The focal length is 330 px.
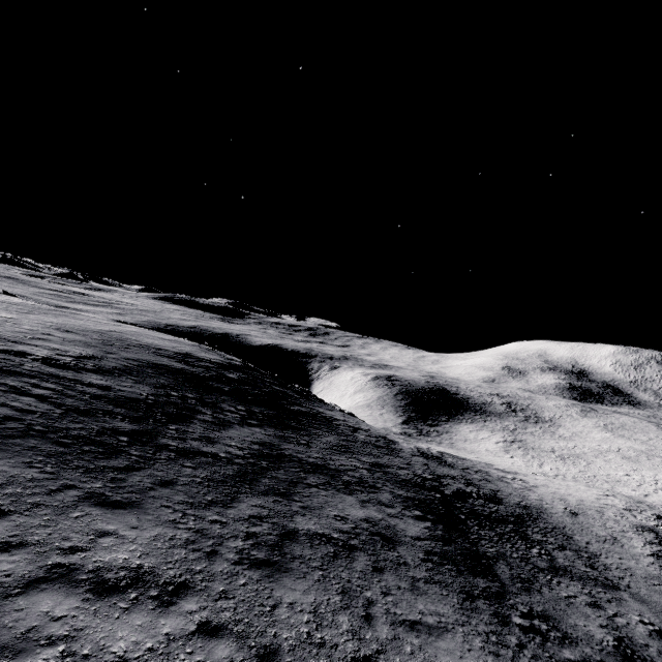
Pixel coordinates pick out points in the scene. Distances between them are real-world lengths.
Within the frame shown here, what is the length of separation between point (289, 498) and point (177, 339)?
1023 inches

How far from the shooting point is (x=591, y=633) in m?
11.5

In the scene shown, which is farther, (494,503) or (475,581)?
(494,503)

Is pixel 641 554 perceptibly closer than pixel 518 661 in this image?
No

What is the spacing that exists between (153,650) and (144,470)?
5923 mm

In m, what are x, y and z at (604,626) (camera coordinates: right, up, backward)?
(10.11, -10.92, -12.23)

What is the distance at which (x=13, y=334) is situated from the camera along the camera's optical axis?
18469 mm

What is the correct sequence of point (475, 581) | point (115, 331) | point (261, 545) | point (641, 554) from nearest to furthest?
point (261, 545)
point (475, 581)
point (641, 554)
point (115, 331)

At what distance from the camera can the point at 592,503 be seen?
28.2 meters

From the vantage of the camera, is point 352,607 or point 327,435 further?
point 327,435

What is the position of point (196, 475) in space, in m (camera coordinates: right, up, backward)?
(-4.66, -4.98, -11.42)

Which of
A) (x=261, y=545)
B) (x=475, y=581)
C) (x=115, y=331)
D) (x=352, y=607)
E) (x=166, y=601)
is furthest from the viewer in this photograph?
(x=115, y=331)

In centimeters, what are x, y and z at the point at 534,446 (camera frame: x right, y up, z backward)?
(4030, -2287, -6562)

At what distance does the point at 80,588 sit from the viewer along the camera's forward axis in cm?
605

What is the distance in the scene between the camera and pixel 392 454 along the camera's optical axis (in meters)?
24.2

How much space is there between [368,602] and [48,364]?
17.0 m

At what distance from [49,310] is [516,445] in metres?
76.2

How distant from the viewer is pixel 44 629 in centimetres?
518

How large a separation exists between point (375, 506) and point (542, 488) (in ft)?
73.6

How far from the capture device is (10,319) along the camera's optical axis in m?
21.9

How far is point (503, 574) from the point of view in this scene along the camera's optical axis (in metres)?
13.4

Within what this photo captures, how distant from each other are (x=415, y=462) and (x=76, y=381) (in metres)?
21.4

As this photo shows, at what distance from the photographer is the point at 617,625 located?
1260cm
